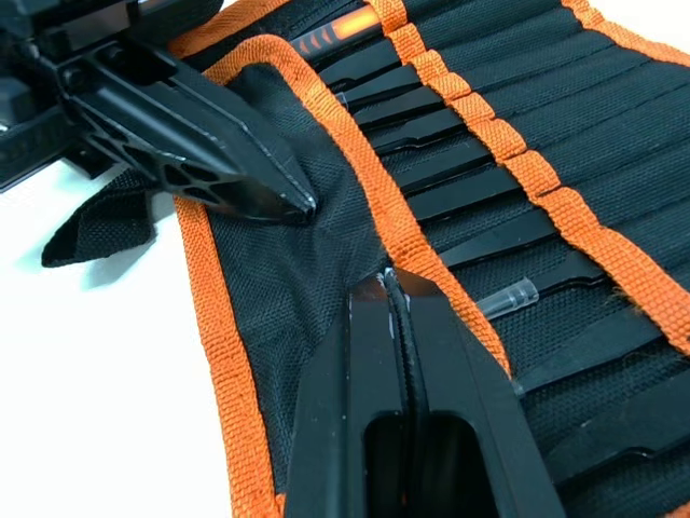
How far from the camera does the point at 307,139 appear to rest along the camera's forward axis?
0.438 ft

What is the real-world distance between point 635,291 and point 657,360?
15 mm

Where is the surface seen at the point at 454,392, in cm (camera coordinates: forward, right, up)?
(6.1, 1.6, -2.0)

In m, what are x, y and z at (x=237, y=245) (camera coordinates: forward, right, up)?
(0.120, -0.030, 0.003)

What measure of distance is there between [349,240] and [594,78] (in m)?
0.094

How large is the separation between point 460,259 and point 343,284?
0.030m

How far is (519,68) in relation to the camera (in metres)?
0.136

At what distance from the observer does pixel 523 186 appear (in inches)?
4.36

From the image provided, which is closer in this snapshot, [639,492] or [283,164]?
[639,492]

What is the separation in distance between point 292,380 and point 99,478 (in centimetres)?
4.8

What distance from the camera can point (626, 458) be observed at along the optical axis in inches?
3.03

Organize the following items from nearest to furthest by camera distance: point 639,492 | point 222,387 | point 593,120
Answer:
1. point 639,492
2. point 222,387
3. point 593,120

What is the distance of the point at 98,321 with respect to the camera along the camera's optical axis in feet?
0.391

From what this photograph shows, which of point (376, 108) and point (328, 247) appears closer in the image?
point (328, 247)

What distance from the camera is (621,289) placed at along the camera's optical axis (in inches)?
3.75

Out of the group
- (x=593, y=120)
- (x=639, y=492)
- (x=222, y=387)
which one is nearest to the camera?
(x=639, y=492)

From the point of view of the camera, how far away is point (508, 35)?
144 mm

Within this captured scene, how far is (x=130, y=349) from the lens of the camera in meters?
0.112

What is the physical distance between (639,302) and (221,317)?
0.098m

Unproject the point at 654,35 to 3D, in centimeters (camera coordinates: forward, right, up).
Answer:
(14.3, 10.6, 7.5)

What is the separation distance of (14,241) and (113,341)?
0.215 feet

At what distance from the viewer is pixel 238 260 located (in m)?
0.118

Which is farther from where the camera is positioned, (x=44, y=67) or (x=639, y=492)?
(x=44, y=67)
